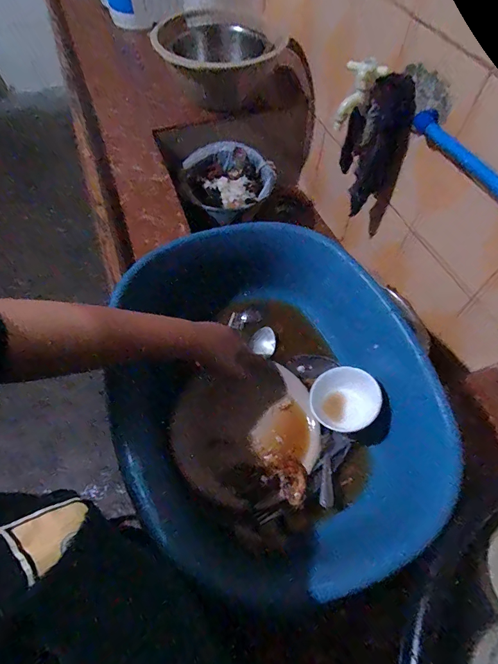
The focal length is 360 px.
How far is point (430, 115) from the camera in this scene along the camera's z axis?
0.62 meters

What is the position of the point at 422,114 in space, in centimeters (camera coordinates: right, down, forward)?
(30.3, -37.9, 63.3)

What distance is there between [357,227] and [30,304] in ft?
2.84

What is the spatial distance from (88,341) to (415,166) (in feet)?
2.29

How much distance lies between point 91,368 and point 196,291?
22.6 centimetres

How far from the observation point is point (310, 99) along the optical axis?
102.4 cm

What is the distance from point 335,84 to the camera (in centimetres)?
98.2

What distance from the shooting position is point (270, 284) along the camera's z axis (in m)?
0.59

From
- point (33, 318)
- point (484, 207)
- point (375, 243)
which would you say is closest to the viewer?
point (33, 318)

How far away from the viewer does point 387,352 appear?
21.56 inches

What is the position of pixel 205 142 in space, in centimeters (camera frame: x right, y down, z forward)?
(-12.6, -54.2, 103.8)

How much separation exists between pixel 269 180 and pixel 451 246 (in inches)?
20.39

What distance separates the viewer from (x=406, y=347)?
1.722 feet

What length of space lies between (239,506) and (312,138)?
103.3 centimetres

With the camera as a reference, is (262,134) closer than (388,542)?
No

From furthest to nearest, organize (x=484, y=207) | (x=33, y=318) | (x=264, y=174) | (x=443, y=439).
(x=264, y=174) → (x=484, y=207) → (x=443, y=439) → (x=33, y=318)

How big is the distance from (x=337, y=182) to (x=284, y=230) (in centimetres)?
64.1

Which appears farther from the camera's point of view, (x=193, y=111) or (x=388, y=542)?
(x=193, y=111)

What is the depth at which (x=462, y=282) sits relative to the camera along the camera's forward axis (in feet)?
2.31

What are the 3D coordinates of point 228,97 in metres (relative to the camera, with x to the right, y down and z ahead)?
(-0.054, -0.629, 0.974)

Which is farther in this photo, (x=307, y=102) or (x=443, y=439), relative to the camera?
(x=307, y=102)

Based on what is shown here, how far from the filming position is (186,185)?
979mm

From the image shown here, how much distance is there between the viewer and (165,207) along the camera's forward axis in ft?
2.65
